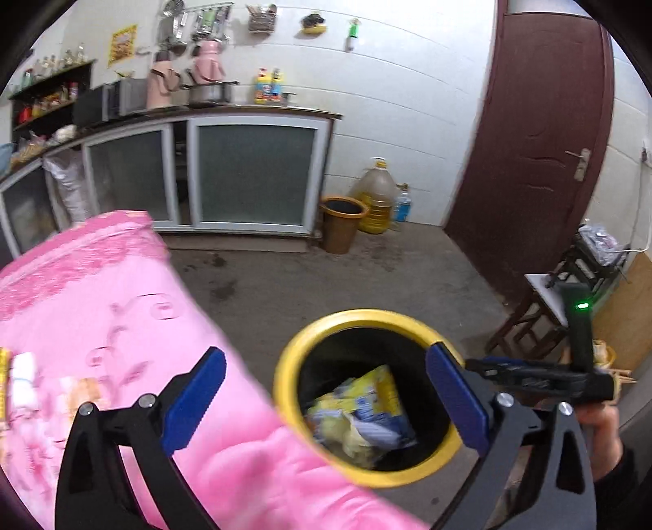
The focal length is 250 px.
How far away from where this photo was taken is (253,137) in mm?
915

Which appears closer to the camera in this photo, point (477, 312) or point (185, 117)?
point (185, 117)

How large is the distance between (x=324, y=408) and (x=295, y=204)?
37.47 inches

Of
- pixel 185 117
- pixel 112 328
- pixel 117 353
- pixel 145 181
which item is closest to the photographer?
pixel 117 353

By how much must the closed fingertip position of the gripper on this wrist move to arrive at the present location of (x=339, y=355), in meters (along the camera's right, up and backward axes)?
(0.023, -0.095, -0.272)

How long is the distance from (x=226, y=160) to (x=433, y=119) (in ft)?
4.65

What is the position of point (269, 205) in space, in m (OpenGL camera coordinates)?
(-0.269, 0.342, -1.143)

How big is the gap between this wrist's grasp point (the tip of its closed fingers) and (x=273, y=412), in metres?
0.14

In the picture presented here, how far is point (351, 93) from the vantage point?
1266 millimetres

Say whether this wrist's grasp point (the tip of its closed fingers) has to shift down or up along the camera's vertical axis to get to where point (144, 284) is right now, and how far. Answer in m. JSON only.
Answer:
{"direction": "up", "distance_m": 0.024}

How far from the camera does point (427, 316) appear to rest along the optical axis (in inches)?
44.00

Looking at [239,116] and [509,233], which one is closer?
[239,116]

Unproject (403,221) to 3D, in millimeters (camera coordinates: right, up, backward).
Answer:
(581, 413, -1775)

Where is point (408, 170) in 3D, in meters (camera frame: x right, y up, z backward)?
(0.605, 0.784, -1.643)

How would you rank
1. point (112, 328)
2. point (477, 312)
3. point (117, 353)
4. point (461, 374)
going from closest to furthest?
1. point (461, 374)
2. point (117, 353)
3. point (112, 328)
4. point (477, 312)

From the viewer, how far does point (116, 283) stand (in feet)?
0.92

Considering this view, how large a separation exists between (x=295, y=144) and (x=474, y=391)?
109.5 cm

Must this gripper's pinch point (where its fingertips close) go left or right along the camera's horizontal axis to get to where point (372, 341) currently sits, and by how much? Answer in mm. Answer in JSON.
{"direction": "right", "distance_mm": 78}

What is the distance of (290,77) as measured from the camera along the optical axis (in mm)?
1152

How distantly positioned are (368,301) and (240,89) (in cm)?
145.4

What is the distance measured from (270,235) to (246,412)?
1127 mm

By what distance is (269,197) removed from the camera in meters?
1.11

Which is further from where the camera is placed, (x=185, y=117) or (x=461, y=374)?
(x=185, y=117)

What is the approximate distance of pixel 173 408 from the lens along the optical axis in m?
0.06

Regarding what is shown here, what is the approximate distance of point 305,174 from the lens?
1.06m

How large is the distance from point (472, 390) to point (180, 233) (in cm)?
139.3

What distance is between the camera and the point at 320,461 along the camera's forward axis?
178mm
